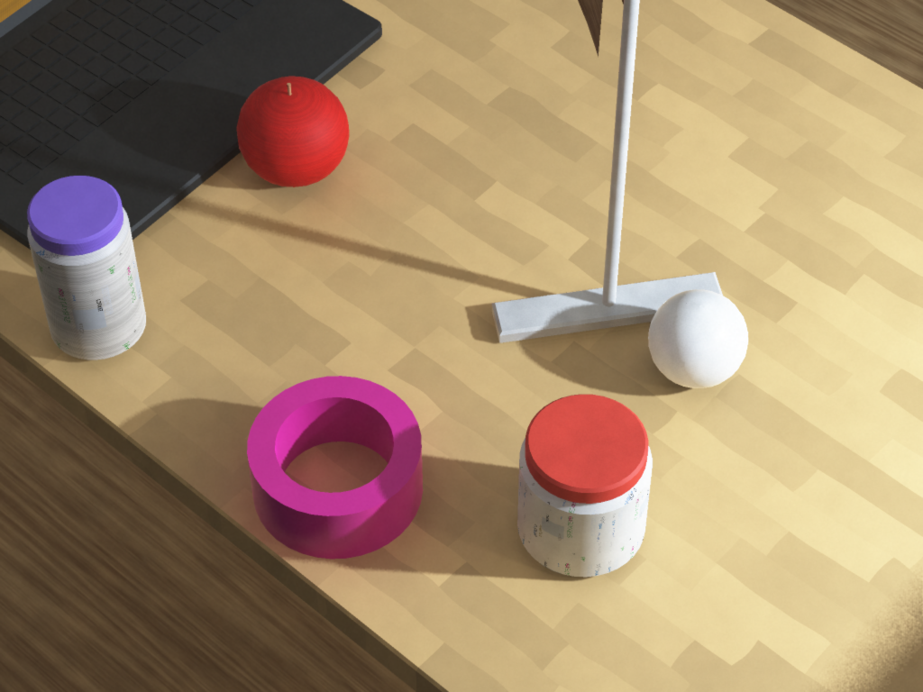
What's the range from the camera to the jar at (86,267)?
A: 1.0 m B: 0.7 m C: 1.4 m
C
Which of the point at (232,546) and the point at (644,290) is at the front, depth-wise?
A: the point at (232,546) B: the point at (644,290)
B
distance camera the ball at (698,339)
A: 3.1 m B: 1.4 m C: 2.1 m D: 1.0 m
B
